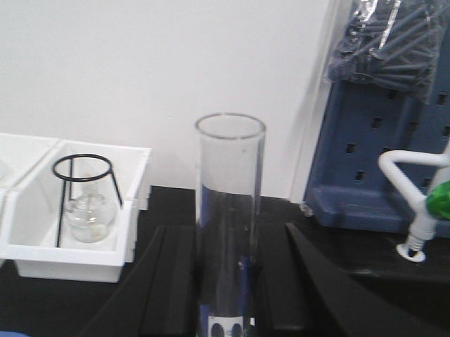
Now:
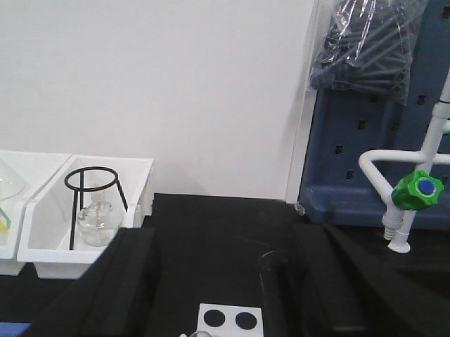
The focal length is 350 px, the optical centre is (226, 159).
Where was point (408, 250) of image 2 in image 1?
[422, 259]
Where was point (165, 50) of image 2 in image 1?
[170, 30]
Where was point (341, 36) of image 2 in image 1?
[365, 23]
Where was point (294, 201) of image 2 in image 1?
[300, 201]
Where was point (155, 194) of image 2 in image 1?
[152, 187]
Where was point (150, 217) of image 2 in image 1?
[145, 212]
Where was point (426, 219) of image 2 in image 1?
[439, 226]
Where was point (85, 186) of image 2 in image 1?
[75, 175]
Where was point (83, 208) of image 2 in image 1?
[72, 199]
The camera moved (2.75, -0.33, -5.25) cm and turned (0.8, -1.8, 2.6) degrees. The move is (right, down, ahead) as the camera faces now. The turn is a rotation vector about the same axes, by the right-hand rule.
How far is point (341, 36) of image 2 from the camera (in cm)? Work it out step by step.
In image 1: (365, 23)
Lens distortion: small
With the camera's turn undone = (365, 23) rotated by (-0.8, 1.8, -2.6) degrees = (371, 20)
Disparity in x = 371 - 341 = 30 px
Pixels from centre = 371 - 226 = 145 px
Depth = (focal length × move right - pixels from centre × move ahead) / disparity = (350 × 2.75 - 145 × (-5.25)) / 30 = (962.5 - (-761.25)) / 30 = 1723.75 / 30 = 57.5 cm
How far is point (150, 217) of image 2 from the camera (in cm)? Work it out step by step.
In image 1: (145, 212)
Lens distortion: small
With the camera's turn undone = (145, 212) rotated by (-0.8, 1.8, -2.6) degrees = (159, 220)
Disparity in x = 159 - 150 = 9 px, too small to triangulate
Depth ≈ 69.3 cm
